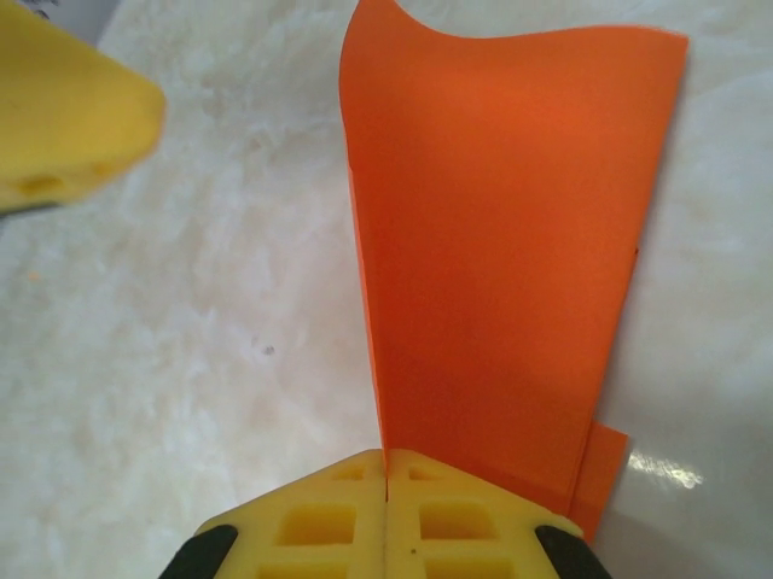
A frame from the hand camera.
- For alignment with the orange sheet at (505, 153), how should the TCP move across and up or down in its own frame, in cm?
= 3.4 to the right, 4.9 up
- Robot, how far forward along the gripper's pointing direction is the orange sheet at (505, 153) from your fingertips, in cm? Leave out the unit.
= 7.2
